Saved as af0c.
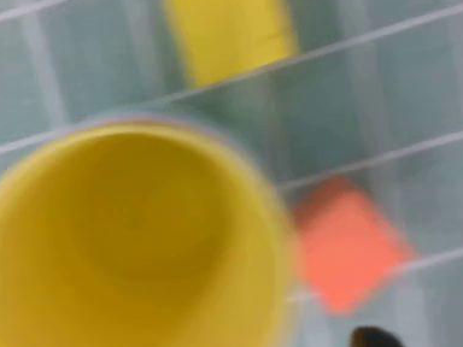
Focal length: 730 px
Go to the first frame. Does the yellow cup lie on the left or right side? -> Left
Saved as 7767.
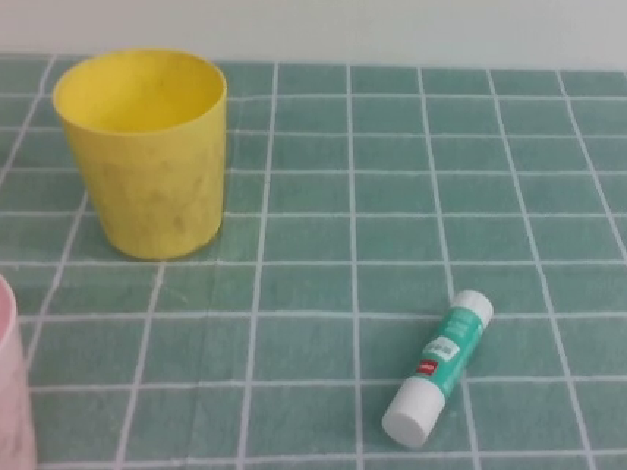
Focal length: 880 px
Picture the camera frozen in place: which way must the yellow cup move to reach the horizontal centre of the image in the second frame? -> Right
